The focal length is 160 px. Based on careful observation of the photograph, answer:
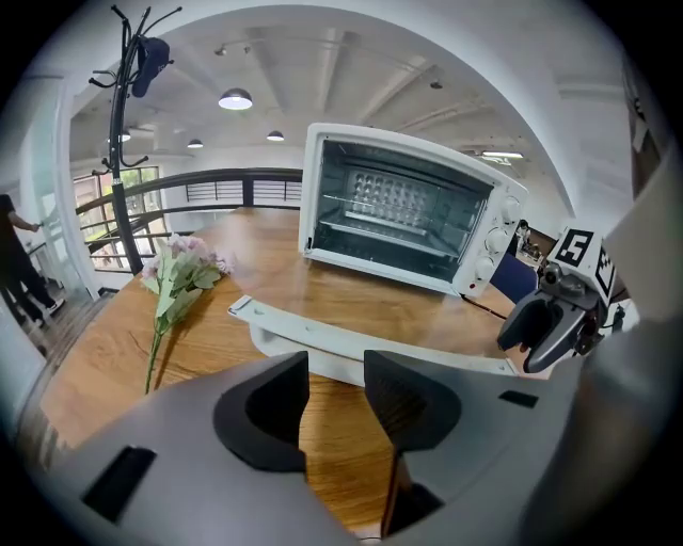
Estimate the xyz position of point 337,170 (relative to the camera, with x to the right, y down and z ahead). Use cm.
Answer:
(-0.1, -24.0, 33.8)

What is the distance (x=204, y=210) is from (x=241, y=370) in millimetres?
1229

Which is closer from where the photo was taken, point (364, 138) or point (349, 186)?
point (364, 138)

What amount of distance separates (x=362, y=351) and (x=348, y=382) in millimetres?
42

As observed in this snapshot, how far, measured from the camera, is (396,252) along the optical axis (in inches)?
14.47

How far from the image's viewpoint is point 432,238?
0.383 metres

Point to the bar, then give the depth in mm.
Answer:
[352, 340], 129 mm

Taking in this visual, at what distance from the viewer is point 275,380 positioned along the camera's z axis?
0.063 m

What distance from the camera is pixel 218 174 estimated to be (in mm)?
720

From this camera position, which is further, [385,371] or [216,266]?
[216,266]

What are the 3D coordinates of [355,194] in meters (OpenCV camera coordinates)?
(0.052, -0.233, 0.449)

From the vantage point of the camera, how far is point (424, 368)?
61mm

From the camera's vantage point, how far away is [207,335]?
0.155 metres

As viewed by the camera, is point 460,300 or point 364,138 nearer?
point 364,138

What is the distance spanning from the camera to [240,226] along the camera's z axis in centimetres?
49.2

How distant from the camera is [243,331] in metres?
0.174

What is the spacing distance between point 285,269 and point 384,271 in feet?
0.626

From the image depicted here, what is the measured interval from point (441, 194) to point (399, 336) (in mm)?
405
